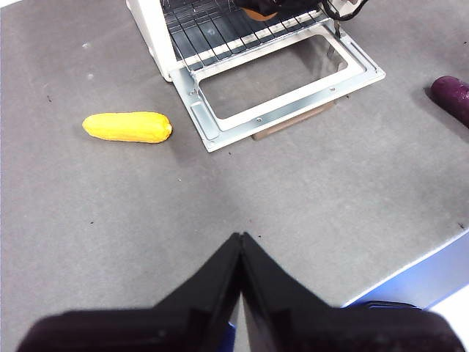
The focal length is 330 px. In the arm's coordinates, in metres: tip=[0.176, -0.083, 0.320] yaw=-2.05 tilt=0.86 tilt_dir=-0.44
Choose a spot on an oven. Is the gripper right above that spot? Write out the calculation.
Oven: pixel (150, 26)
Where the gripper would land: (254, 327)
Gap right in the picture ≈ -0.122 m
Gap up in the picture ≈ 0.348 m
Picture right, in the arm's axes = (cos(yaw), sin(yaw)) = (cos(-2.05), sin(-2.05)) = (-0.461, -0.887)
Picture up, in the arm's axes = (-sin(yaw), cos(yaw)) = (0.887, -0.461)
Move = gap right × picture right + gap up × picture up = -0.122 × (-0.461, -0.887) + 0.348 × (0.887, -0.461) = (0.365, -0.052) m
Target = tip + move = (0.176, -0.083) + (0.365, -0.052) = (0.541, -0.135) m
Length of the move = √(0.365² + (-0.052)²) = 0.369 m
Lined up (within 0.02 m)? 0.369 ≥ 0.02, so no
